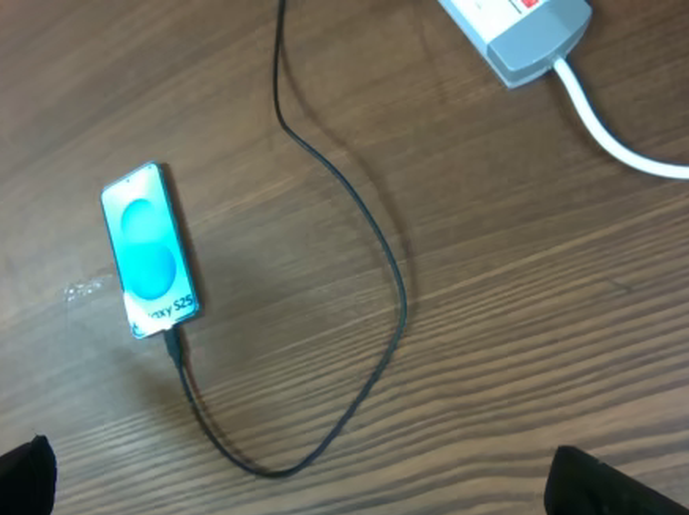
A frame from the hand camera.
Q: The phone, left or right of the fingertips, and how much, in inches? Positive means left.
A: 4.9
